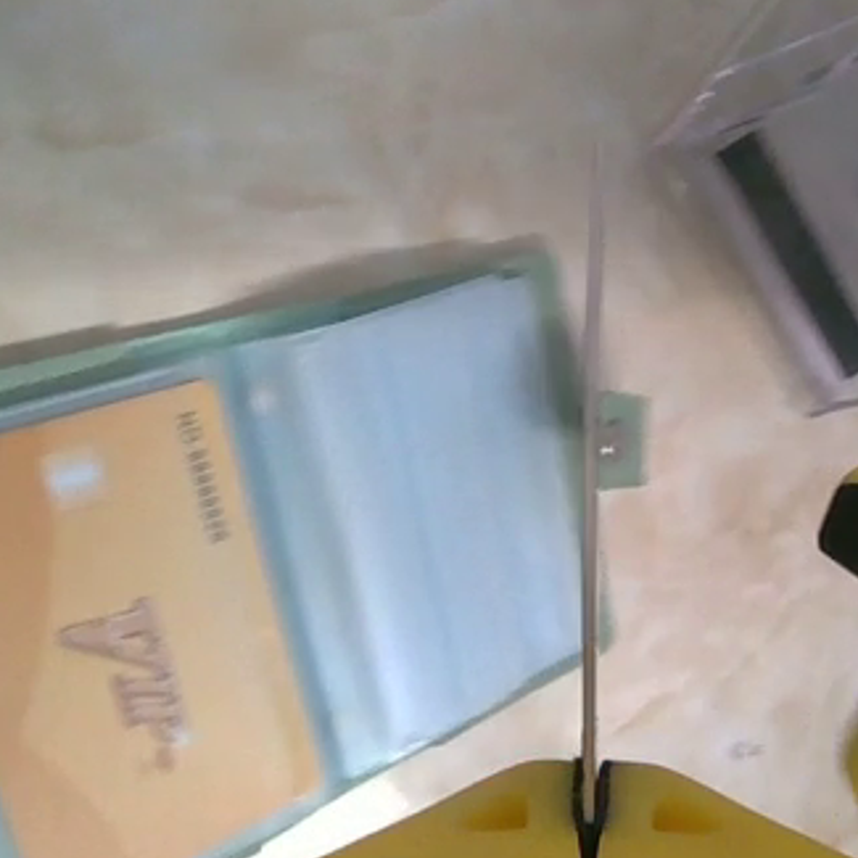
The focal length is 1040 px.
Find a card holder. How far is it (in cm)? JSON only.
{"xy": [133, 597], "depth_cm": 18.4}
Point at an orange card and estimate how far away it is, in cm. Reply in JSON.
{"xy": [85, 545], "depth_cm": 17.8}
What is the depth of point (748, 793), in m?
0.32
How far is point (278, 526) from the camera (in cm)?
20.1
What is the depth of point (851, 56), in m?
0.26
